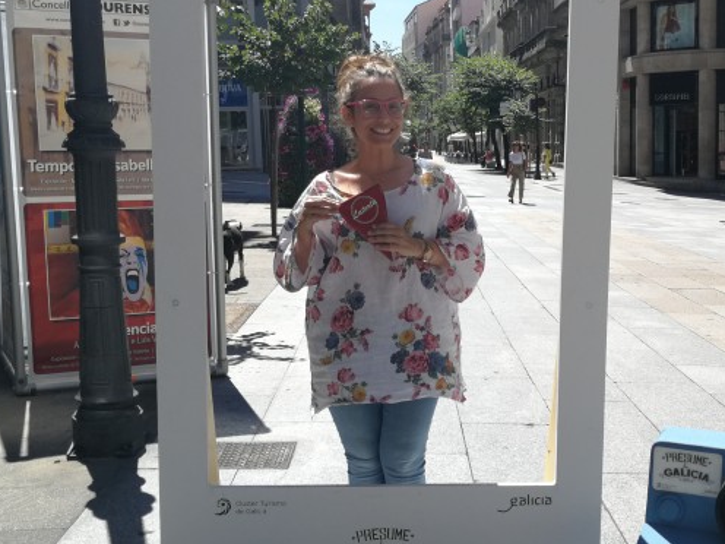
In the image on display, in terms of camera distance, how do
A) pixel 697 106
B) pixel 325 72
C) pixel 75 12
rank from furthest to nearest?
pixel 697 106
pixel 325 72
pixel 75 12

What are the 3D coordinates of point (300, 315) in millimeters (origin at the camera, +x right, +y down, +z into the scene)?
(-565, 400, 9896)

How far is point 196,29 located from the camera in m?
3.18

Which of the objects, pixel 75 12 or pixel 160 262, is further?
pixel 75 12

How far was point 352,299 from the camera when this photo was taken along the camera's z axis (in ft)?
10.9

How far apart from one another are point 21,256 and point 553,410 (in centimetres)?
436

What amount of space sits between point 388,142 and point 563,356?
0.87 meters

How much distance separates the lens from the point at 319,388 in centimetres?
336

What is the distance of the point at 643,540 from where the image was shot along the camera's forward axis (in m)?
3.25

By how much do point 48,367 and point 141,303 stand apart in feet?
2.27

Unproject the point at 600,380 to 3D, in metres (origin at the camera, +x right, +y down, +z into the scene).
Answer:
(0.75, 0.35, 3.32)

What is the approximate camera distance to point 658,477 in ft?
10.9

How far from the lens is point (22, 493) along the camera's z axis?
4.95 metres

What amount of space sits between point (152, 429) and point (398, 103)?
3.30 m

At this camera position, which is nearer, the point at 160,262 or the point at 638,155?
the point at 160,262

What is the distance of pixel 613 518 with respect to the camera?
14.5 ft

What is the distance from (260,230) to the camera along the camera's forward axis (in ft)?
60.9

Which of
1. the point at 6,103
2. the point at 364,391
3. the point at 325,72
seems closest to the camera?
the point at 364,391

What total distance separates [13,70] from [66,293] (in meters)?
1.40

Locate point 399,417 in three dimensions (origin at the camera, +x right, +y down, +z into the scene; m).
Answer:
(0.12, 0.46, 3.38)

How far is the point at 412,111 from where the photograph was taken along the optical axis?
3.57 m

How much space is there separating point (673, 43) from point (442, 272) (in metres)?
37.4

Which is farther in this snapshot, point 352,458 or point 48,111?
point 48,111
